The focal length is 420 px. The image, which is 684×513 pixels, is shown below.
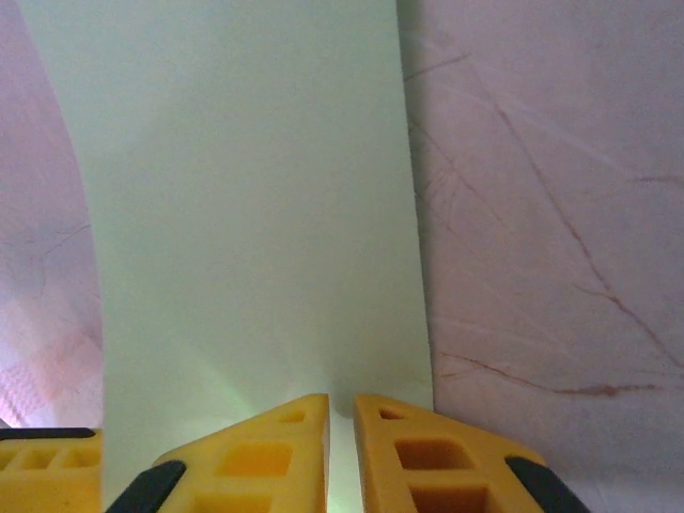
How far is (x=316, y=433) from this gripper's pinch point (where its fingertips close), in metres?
0.022

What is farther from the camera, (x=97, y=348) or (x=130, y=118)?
(x=97, y=348)

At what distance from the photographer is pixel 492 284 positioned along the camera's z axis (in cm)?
6.2

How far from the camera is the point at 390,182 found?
64 millimetres

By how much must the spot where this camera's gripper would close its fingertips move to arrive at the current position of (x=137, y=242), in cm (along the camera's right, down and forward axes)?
(-5.6, -3.9, 2.2)

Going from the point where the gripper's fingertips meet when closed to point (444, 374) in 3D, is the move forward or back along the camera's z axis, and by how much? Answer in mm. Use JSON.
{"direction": "back", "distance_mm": 18}

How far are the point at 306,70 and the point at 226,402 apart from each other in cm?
9.9

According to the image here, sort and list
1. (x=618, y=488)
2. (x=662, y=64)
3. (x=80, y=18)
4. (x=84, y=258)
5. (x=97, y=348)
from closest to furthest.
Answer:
(x=662, y=64) → (x=618, y=488) → (x=80, y=18) → (x=84, y=258) → (x=97, y=348)

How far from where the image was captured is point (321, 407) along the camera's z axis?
0.269ft

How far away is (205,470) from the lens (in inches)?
2.42

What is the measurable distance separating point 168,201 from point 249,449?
0.059 m

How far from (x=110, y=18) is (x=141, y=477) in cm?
8.4

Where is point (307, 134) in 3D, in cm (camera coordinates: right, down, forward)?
(-0.5, -2.0, 6.8)

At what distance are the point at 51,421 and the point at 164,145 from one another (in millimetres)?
304

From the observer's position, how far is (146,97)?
87 mm

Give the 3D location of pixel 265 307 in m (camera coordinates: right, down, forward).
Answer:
(-0.016, 0.011, 0.094)

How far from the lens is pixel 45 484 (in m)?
0.117

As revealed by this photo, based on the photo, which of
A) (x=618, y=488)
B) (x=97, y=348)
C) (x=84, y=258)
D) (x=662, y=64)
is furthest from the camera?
(x=97, y=348)

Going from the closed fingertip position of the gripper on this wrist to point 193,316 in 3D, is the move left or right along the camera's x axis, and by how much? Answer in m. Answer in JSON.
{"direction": "left", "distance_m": 0.041}

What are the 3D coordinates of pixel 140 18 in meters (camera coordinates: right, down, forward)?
(-0.037, -0.045, 0.078)

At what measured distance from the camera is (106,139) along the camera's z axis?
102mm

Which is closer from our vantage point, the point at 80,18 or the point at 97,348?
the point at 80,18

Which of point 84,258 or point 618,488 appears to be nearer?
point 618,488

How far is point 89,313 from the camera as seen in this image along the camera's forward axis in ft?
0.530

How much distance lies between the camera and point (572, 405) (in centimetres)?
6.3

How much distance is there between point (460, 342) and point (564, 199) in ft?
0.095
